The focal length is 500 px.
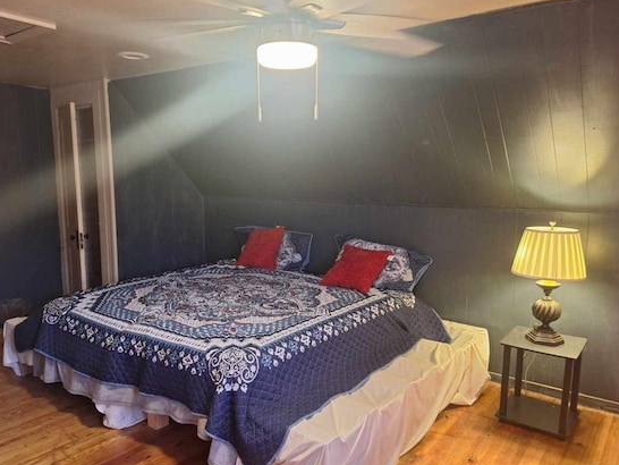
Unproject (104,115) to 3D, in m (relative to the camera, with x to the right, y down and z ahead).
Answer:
(-1.72, -0.99, 4.15)

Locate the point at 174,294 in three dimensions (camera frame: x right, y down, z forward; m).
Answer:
(-0.90, 0.41, 3.25)

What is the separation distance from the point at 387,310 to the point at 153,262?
2.54 meters

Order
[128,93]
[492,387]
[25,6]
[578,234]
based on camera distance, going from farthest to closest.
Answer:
[128,93], [492,387], [578,234], [25,6]

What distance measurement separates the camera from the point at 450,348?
3.02 meters

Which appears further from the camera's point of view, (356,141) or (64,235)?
(64,235)

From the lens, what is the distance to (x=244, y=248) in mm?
4331

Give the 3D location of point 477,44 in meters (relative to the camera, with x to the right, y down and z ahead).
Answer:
(0.83, -0.93, 2.52)

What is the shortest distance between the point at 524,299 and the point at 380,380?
4.34 feet

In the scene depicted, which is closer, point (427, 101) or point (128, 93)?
point (427, 101)

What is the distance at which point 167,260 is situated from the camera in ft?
16.0

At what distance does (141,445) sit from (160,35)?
2.20 meters

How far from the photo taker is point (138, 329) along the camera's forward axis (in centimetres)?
263

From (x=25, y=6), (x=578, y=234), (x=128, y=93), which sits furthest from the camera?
(x=128, y=93)

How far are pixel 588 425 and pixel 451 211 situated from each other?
1555mm

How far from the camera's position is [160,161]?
4675 mm

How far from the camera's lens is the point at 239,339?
2.44 m

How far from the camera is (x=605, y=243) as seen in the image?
3.01 m

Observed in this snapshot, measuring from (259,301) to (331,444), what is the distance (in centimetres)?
126

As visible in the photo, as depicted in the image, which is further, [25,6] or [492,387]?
[492,387]

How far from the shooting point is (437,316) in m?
3.39

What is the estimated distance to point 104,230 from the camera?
4286 millimetres

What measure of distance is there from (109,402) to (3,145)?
9.27 ft
